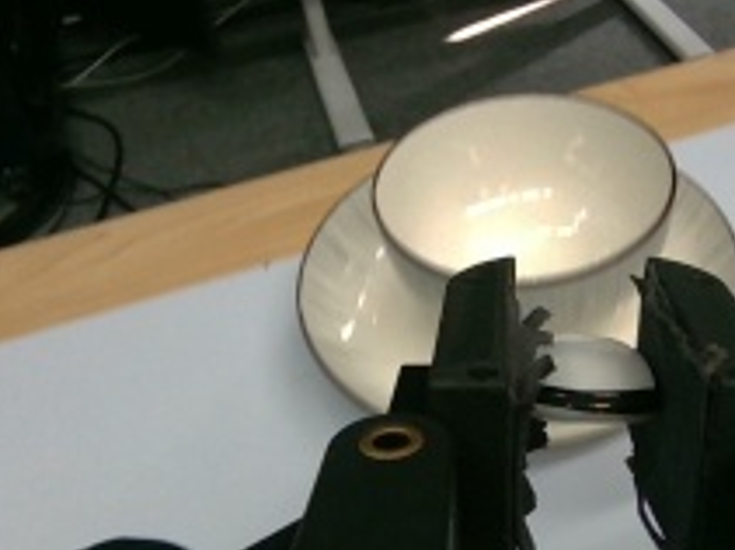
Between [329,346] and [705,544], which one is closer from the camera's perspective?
[705,544]

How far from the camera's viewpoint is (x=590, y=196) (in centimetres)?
31.4

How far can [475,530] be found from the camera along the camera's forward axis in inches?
3.09

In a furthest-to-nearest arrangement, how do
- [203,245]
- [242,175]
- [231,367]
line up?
[242,175] → [203,245] → [231,367]

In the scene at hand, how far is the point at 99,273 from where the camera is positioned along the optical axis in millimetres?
431

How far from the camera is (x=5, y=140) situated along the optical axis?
4.742ft

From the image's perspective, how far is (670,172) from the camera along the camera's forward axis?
0.867 feet

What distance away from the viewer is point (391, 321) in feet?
1.06

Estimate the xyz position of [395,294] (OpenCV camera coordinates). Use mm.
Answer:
(13, 8, 330)

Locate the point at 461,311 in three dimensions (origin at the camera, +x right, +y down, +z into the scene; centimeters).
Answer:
(1.2, 0.5, 9.3)

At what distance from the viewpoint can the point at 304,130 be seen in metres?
1.63

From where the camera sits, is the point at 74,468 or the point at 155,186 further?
the point at 155,186

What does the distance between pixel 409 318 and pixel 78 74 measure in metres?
1.77

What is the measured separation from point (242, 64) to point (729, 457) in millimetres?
1876

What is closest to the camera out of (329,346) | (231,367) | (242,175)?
(329,346)

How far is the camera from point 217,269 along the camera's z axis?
0.41 metres

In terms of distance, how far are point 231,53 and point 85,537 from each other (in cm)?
172.5

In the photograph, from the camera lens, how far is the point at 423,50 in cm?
176.3

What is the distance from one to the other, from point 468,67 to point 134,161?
0.73m

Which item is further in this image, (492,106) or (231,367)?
(231,367)

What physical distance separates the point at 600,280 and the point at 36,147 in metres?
1.44

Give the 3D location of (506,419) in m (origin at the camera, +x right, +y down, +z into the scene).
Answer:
(0.014, 0.015, 0.076)

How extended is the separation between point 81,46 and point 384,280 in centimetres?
187.0
